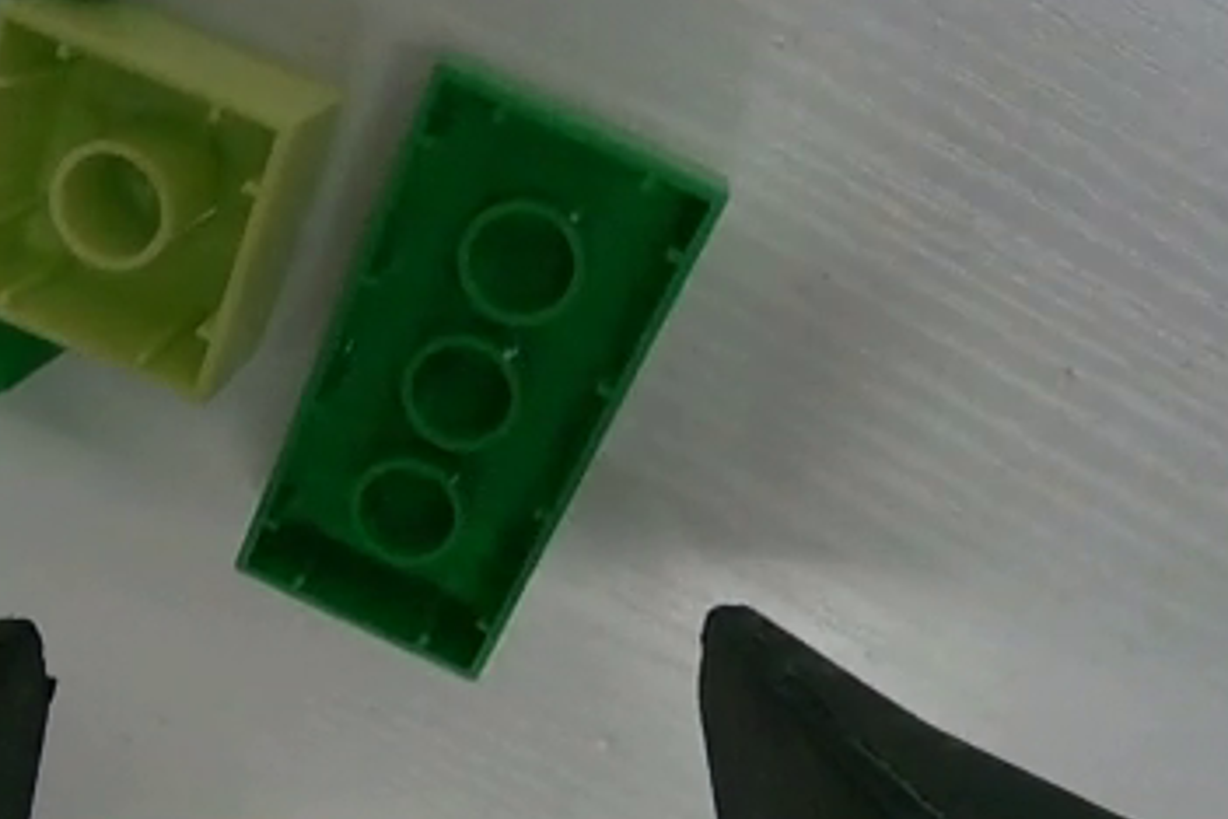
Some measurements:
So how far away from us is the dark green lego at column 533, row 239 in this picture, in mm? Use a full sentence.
The dark green lego at column 533, row 239 sits 143 millimetres from the camera.
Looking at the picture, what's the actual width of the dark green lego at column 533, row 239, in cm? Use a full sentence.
The dark green lego at column 533, row 239 is roughly 3.1 centimetres across.
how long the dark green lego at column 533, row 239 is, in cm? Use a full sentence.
In the real world, the longest dimension of the dark green lego at column 533, row 239 is about 6.3 centimetres.
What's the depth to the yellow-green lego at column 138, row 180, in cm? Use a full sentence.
The depth of the yellow-green lego at column 138, row 180 is 14.2 centimetres.
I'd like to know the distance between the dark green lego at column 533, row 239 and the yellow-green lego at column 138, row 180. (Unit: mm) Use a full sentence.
The vector from the dark green lego at column 533, row 239 to the yellow-green lego at column 138, row 180 has a length of 41 millimetres.
